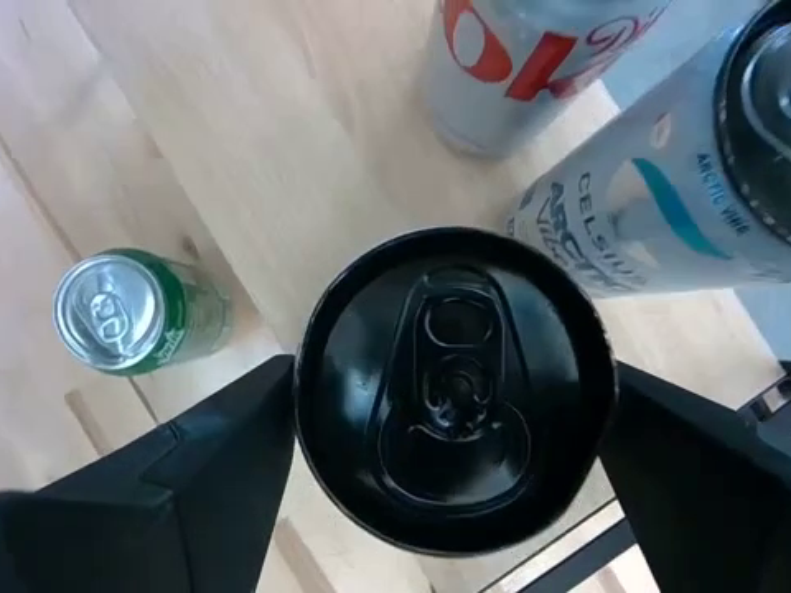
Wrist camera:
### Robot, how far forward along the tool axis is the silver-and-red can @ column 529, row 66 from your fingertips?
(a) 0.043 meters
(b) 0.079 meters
(b)

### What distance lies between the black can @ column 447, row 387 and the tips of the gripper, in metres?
0.020 meters

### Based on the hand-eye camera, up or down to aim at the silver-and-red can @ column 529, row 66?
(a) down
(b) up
(b)

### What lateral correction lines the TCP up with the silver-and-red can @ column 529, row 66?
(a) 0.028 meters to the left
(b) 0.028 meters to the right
(b)

